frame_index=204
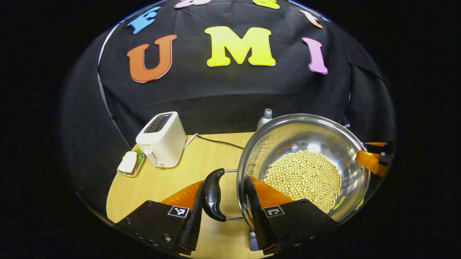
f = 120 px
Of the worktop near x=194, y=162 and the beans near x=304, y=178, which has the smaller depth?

the beans

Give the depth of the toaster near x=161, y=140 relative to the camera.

0.317 meters

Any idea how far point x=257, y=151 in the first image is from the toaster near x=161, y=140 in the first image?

0.292 meters

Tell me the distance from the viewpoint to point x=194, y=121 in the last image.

0.640 meters

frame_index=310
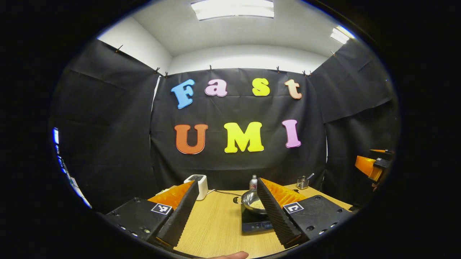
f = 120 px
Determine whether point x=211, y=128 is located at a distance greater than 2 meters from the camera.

no

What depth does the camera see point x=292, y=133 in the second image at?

0.990 meters

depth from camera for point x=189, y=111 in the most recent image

1.053 meters

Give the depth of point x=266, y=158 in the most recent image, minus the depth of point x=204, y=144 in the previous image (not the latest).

0.461 meters

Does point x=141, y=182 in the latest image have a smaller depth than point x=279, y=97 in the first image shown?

no

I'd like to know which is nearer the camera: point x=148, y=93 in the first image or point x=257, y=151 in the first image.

point x=257, y=151 in the first image

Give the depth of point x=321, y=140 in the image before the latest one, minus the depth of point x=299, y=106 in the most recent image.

-0.851 meters

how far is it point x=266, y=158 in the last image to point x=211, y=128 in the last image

0.570 meters

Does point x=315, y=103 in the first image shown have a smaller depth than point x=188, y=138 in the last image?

yes

